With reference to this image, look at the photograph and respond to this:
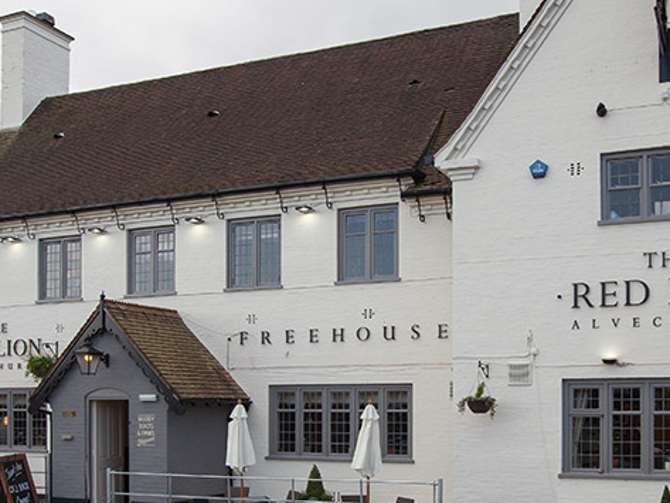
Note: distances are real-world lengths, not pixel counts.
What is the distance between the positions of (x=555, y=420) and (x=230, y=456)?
5.53 metres

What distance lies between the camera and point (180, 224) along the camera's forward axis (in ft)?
69.6

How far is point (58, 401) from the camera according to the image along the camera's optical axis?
19.8m

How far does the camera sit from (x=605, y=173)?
15445 millimetres

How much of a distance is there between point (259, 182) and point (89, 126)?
24.1ft

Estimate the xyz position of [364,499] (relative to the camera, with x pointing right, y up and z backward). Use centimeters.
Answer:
(46, -378, -1570)

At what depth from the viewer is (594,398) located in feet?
50.2

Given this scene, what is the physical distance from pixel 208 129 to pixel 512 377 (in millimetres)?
10393

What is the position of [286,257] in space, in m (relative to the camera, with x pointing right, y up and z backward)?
(-0.93, -0.11, -19.92)

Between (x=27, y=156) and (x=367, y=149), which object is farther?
(x=27, y=156)

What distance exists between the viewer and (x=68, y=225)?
22647 millimetres

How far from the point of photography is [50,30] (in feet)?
91.8

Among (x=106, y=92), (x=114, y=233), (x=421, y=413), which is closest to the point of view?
(x=421, y=413)

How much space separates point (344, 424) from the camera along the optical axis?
19.2 meters

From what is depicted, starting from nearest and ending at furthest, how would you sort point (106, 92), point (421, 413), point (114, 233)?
1. point (421, 413)
2. point (114, 233)
3. point (106, 92)

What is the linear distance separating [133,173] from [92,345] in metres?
4.82

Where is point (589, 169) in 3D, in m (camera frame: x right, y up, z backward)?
(3.88, 1.25, -15.49)

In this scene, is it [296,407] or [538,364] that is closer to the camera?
[538,364]

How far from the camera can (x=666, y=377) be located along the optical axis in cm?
1479

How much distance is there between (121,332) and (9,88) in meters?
11.8

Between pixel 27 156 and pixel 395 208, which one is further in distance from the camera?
pixel 27 156

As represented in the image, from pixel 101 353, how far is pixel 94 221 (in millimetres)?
4124

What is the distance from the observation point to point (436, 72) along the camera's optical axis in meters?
21.3
